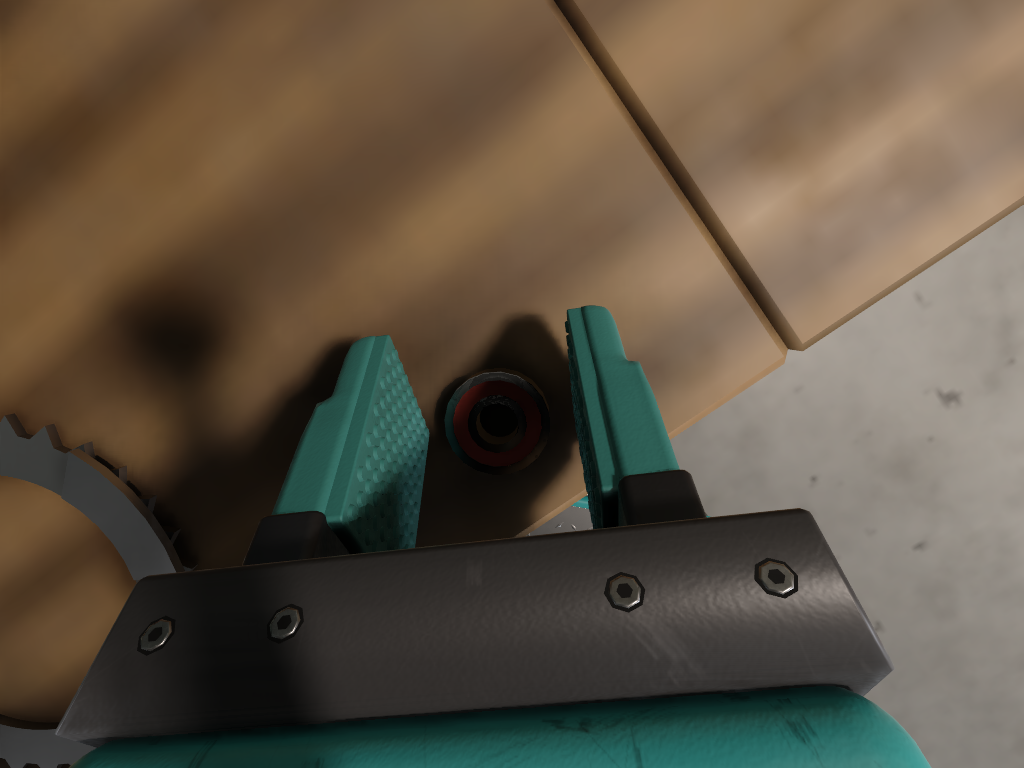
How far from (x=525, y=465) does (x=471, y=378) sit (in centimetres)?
2.9

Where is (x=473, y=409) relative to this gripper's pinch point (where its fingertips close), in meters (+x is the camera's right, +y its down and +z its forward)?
(-0.005, 0.009, 0.007)

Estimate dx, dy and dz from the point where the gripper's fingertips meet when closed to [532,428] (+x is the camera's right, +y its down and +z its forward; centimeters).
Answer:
(1.2, 1.4, 0.7)

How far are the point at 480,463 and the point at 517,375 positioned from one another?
1.09 inches

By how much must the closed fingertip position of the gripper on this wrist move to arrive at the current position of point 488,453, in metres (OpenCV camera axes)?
(-0.001, 0.022, 0.009)

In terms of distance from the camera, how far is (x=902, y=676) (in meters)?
1.095

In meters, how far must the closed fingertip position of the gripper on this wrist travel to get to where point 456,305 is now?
0.025

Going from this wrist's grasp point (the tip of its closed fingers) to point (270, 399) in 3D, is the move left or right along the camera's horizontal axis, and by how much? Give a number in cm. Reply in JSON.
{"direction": "left", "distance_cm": 6.8}

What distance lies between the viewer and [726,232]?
0.134 m

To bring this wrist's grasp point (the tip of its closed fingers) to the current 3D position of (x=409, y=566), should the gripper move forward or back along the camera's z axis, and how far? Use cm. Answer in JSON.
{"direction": "back", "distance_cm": 6.5}

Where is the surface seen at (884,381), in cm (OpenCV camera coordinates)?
(75.5, -0.5, 99.3)

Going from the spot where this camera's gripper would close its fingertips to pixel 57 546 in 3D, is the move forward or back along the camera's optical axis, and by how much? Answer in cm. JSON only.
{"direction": "forward", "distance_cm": 3.1}

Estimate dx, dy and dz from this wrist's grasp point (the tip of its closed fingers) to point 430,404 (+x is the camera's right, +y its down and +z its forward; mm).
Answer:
(-19, 8, 15)

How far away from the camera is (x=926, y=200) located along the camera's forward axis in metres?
0.130

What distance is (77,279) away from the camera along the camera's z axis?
0.481 feet

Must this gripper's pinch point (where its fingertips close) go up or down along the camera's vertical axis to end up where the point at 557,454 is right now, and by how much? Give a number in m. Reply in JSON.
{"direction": "down", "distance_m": 0.023}

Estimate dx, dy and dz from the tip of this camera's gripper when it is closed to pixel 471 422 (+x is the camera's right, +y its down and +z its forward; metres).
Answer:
(-0.006, 0.013, 0.007)

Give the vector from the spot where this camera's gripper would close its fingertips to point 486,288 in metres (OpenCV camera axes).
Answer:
(-0.002, -0.026, 0.009)

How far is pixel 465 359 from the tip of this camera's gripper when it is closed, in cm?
1.6

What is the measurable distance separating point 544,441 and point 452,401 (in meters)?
0.028
